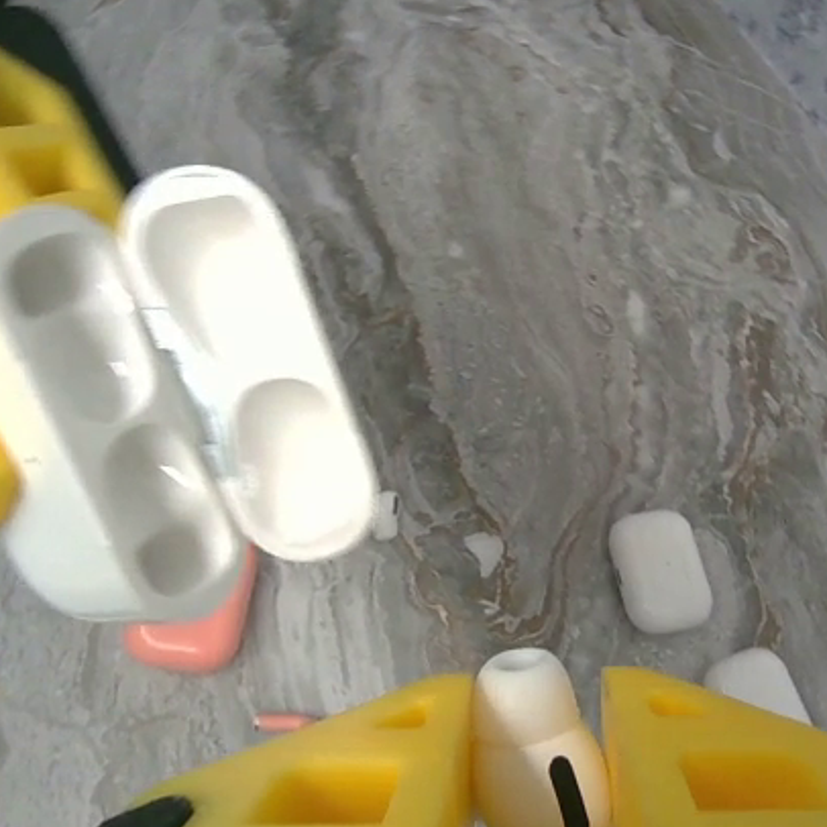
> in the frame, does the earbud sit left or right of the white charging case at pixel <153, 379>?
Right.
> Compared with 1 in, is the white charging case at pixel <153, 379> narrower?
No.
> Moving the earbud toward the white charging case at pixel <153, 379>: up or down, as seen in the picture?
Up.
